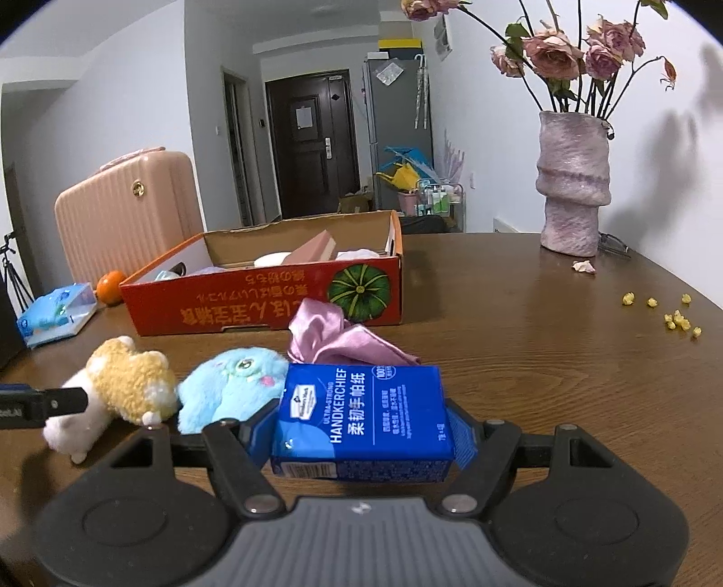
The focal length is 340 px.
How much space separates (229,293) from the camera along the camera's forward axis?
0.318m

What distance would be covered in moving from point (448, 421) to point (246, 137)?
4305mm

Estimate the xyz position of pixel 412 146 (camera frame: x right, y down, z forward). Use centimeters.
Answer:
(45.0, -161.4, 268.1)

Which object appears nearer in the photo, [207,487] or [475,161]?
[207,487]

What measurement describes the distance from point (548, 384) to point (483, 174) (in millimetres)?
1592

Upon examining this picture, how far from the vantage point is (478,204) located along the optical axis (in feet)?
5.450

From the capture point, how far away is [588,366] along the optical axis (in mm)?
243

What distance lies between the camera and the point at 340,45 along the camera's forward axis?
3.397 m

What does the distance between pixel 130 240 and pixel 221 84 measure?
10.849 feet

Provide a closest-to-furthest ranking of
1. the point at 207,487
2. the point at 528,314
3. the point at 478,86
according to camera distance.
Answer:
the point at 207,487 < the point at 528,314 < the point at 478,86

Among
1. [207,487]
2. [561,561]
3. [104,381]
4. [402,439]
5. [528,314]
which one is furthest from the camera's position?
[528,314]

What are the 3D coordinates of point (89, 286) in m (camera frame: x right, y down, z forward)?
(-0.478, -0.070, 0.442)

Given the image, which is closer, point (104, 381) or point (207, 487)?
point (207, 487)

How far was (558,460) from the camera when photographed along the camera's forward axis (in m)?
0.067

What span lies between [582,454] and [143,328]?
435mm

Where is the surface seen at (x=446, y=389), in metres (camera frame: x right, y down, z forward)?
(0.063, 0.047, 0.243)

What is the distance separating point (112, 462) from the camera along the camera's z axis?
0.199 feet

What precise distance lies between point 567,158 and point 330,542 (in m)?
0.563

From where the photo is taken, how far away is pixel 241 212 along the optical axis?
136.33 inches

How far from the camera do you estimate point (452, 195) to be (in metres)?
1.862

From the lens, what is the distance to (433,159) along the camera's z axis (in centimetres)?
270.7

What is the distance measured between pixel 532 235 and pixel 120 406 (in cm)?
69.6

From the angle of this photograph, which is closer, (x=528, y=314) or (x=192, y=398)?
(x=192, y=398)
